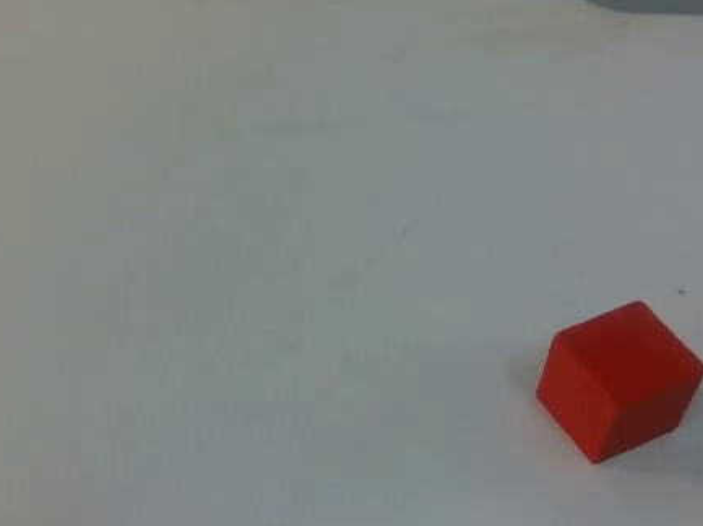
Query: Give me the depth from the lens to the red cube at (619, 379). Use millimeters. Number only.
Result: 444
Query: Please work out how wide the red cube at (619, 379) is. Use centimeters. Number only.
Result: 6.6
